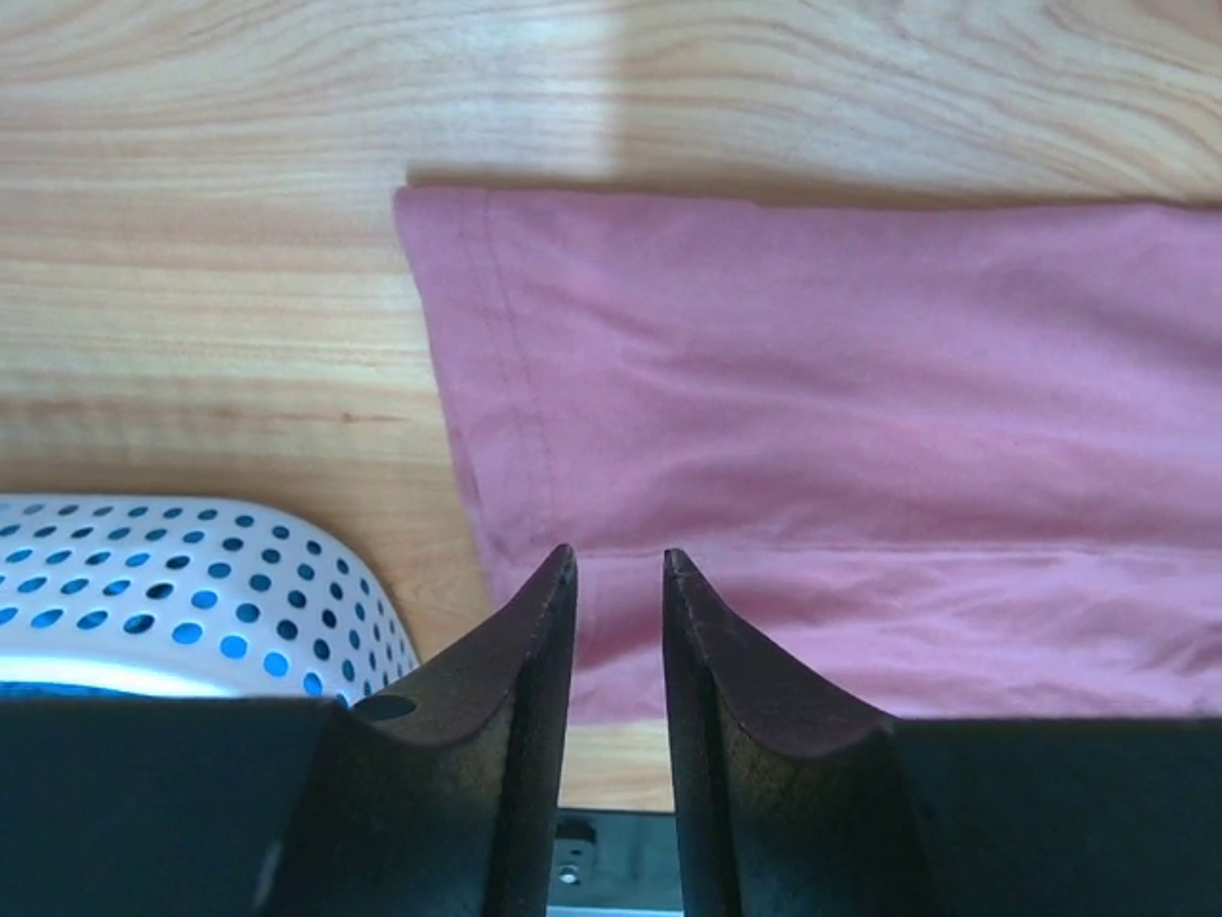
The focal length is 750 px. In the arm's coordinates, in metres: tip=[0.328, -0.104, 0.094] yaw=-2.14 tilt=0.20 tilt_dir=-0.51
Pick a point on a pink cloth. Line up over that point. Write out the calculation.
Pink cloth: pixel (927, 434)
Where the gripper would land: (625, 358)
Gap right in the picture ≈ 0.093 m
Gap up in the picture ≈ -0.025 m
Picture right, in the arm's axes = (cos(yaw), sin(yaw)) = (cos(-2.14), sin(-2.14)) = (-0.539, -0.842)
Picture up, in the arm's axes = (-sin(yaw), cos(yaw)) = (0.842, -0.539)
Move = gap right × picture right + gap up × picture up = 0.093 × (-0.539, -0.842) + (-0.025) × (0.842, -0.539) = (-0.071, -0.065) m
Target = tip + move = (0.328, -0.104) + (-0.071, -0.065) = (0.257, -0.169) m
Length of the move = √((-0.071)² + (-0.065)²) = 0.096 m
Lined up before the move (within 0.02 m)? 0.096 ≥ 0.02, so no
